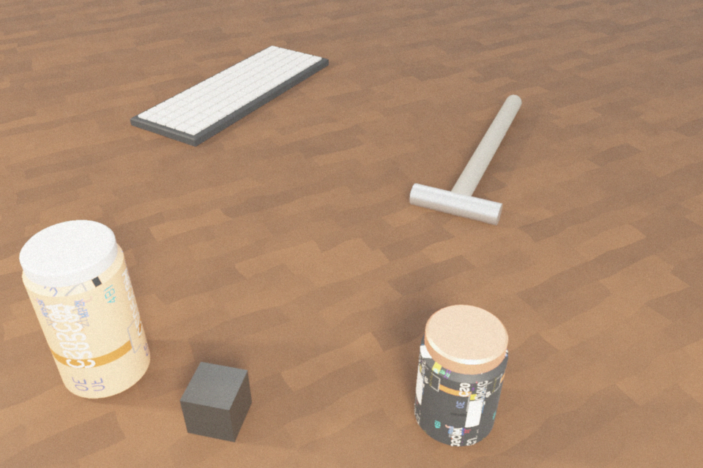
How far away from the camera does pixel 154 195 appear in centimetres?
83.1

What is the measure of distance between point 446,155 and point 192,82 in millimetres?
480

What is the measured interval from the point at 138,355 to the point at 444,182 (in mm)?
460

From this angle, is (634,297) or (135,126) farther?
(135,126)

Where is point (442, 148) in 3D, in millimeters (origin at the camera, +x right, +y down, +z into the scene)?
(132, -125, 934)

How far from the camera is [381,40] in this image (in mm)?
1283

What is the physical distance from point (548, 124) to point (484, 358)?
2.034 ft

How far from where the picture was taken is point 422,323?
0.646 meters

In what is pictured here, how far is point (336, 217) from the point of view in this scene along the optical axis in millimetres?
793

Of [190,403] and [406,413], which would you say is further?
[406,413]

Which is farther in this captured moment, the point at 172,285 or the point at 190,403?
the point at 172,285

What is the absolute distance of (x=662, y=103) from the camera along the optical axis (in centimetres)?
105.5

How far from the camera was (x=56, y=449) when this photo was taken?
528mm

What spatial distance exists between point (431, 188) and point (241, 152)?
0.957 ft

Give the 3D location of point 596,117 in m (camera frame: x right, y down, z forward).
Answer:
(0.386, -0.184, 1.014)

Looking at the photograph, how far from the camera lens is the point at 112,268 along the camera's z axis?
1.683ft

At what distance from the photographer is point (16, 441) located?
534mm

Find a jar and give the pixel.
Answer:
(460, 374)
